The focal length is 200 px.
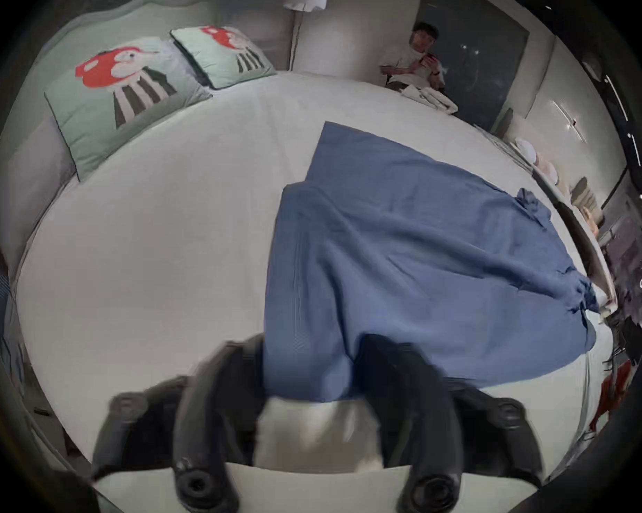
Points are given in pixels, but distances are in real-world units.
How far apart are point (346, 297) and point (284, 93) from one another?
1.828 feet

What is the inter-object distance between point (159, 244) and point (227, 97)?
1.669 ft

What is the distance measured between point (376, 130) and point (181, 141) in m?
0.34

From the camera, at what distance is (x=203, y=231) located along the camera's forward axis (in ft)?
0.48

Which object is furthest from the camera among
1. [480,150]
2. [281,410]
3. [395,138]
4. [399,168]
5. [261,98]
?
[480,150]

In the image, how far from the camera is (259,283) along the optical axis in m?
0.13

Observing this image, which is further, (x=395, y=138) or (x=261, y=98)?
(x=261, y=98)

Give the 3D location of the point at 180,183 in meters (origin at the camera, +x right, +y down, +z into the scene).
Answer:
(-0.158, -0.081, 0.175)

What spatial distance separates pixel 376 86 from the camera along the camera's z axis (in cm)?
71.3

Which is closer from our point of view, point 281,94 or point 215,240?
point 215,240

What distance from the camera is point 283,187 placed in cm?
18.3

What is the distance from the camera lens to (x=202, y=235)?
0.14m

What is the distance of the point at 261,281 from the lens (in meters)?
0.13

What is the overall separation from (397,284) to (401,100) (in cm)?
81.9

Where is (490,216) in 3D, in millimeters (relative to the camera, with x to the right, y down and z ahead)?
(247, -58, 214)

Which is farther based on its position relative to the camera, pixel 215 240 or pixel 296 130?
pixel 296 130

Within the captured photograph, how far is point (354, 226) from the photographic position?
175mm

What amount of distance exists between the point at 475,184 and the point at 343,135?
0.23 m

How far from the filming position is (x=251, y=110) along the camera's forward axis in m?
0.31

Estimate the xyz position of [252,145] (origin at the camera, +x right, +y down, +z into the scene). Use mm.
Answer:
(-91, -147, 224)

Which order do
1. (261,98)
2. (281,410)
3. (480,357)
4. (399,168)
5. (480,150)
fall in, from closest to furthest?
1. (281,410)
2. (480,357)
3. (399,168)
4. (261,98)
5. (480,150)

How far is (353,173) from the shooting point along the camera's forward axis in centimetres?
20.8

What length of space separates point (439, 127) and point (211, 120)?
2.000ft
